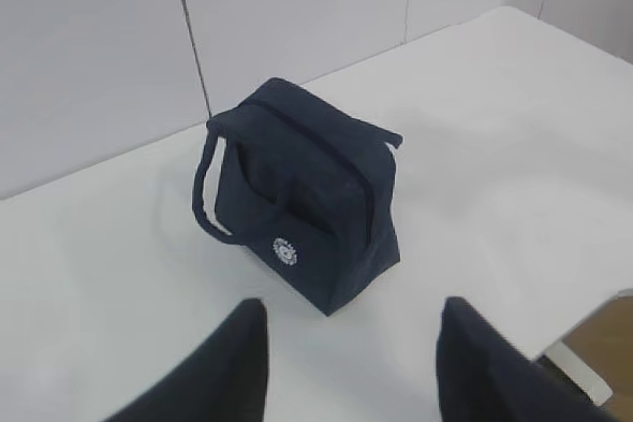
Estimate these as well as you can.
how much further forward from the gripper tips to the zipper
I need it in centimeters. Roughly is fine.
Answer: 42 cm
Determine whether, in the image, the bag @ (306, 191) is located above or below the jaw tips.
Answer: above
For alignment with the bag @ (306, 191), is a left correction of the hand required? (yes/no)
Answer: yes
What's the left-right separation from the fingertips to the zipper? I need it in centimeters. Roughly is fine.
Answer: left by 6 cm
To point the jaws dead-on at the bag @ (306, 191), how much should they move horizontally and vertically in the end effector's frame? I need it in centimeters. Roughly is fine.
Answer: left by 4 cm and down by 10 cm
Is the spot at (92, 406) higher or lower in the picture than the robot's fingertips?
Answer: lower
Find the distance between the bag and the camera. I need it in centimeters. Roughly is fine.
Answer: 49 cm
